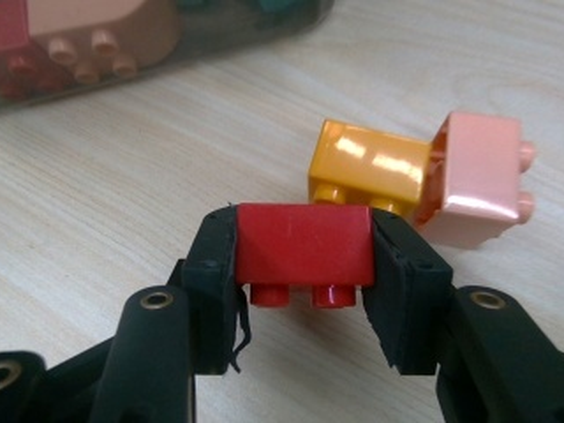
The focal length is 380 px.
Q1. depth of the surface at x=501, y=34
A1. About 15.8 cm.

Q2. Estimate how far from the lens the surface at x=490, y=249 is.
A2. About 13.1 cm.

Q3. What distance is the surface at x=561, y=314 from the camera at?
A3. About 12.4 cm.

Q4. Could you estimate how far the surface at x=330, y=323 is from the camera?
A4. About 12.7 cm.

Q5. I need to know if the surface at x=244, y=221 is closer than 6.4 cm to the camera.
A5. No.

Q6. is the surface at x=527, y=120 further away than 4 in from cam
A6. Yes.

